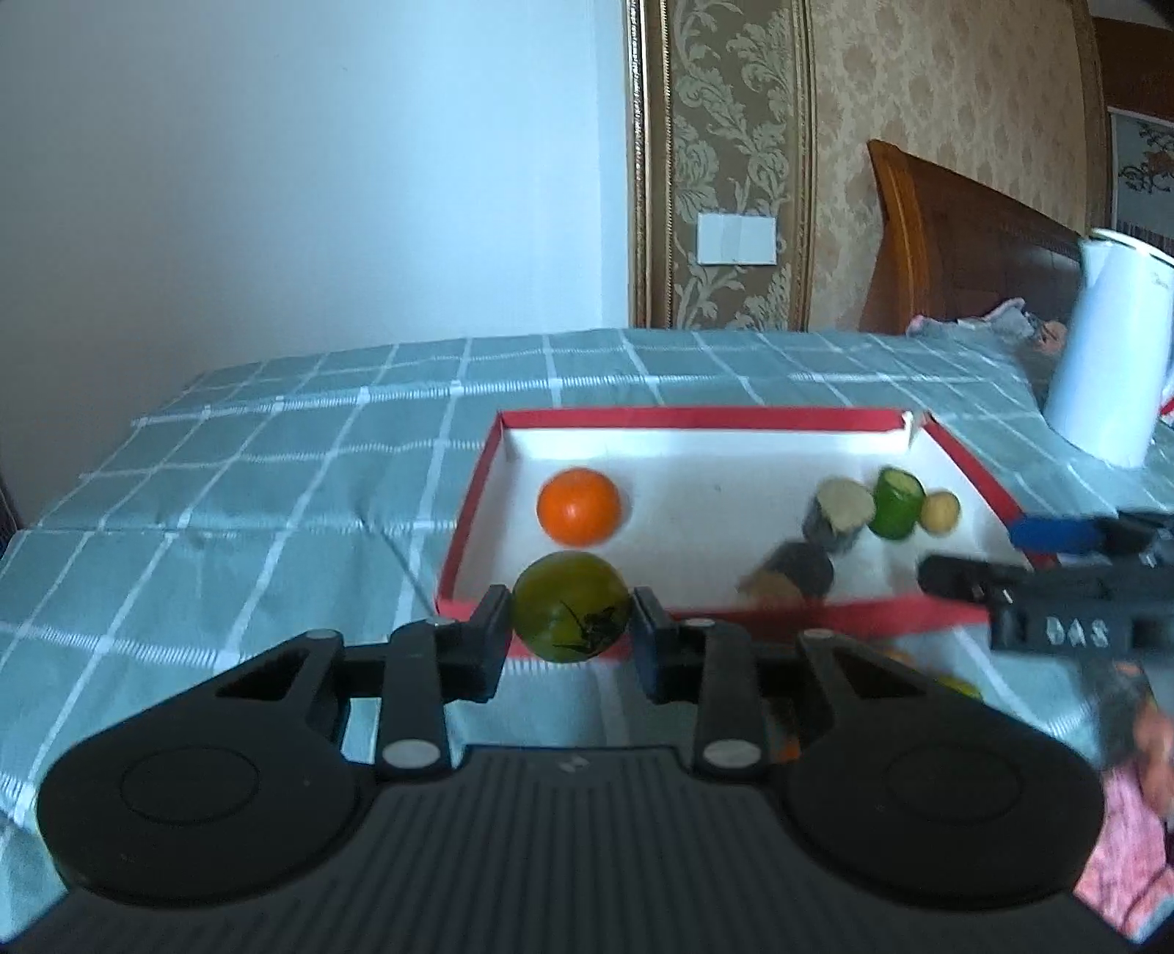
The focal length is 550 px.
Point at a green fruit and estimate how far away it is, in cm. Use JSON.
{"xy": [571, 615], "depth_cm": 13.8}
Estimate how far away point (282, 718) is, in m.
0.062
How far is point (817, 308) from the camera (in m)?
1.091
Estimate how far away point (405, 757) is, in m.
0.060
